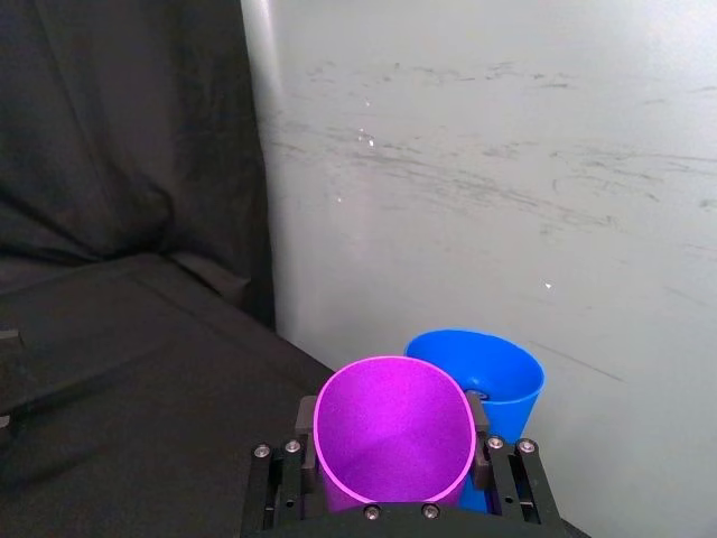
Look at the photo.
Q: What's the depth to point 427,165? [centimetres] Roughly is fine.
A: 63 centimetres.
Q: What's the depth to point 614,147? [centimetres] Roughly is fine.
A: 45 centimetres.
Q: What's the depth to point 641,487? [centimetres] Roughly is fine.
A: 55 centimetres.
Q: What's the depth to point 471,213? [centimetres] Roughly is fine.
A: 60 centimetres.
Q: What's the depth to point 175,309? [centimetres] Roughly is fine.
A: 60 centimetres.
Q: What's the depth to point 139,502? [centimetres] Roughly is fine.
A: 34 centimetres.
